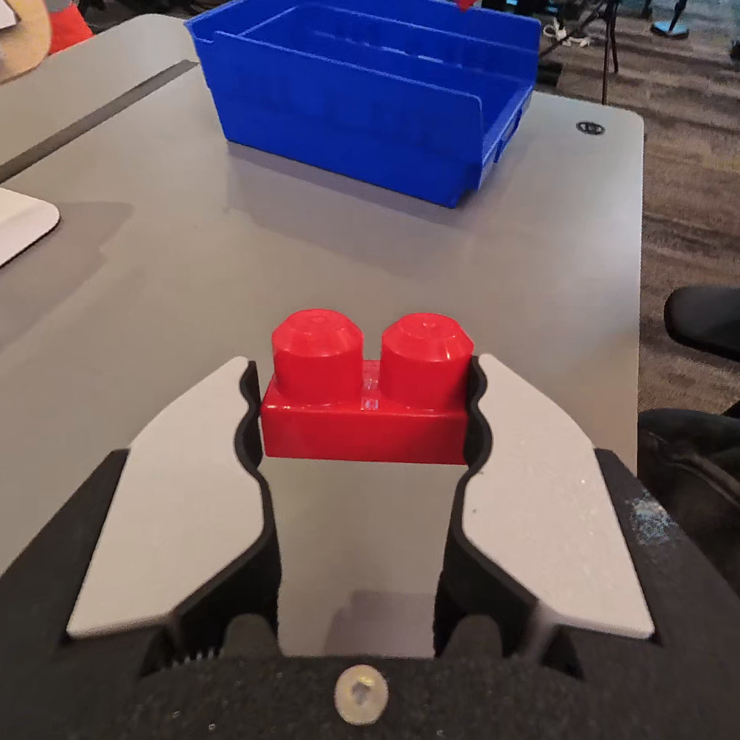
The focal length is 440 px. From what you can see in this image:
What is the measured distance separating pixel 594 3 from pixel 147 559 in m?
4.151

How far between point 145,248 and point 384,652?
0.350 m

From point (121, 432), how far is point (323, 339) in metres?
0.208

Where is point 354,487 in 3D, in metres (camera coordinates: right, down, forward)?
(-0.009, 0.069, 0.253)

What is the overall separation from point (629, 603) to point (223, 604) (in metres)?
0.059

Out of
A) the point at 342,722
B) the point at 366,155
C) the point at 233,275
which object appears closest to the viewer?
the point at 342,722

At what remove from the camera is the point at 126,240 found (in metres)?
0.378

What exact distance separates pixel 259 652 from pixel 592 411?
0.292 meters

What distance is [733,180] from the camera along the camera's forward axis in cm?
194.7

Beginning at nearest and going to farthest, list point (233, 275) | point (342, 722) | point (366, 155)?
point (342, 722)
point (233, 275)
point (366, 155)

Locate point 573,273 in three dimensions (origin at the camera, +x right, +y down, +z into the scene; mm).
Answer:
(174, -82, 383)

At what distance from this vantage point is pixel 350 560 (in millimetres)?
228

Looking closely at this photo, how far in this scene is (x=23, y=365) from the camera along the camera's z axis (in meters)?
0.293

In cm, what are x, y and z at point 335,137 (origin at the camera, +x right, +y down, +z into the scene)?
(-3.3, -21.8, 42.5)

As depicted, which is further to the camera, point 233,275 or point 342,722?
point 233,275

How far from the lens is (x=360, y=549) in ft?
0.759

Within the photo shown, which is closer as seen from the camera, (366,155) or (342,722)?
(342,722)

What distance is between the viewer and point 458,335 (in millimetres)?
125

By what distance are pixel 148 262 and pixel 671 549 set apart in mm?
390

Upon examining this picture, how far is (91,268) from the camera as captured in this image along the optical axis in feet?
1.162

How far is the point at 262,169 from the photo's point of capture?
1.503ft

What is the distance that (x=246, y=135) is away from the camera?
471 mm

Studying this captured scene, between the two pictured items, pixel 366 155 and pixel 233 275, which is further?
pixel 366 155
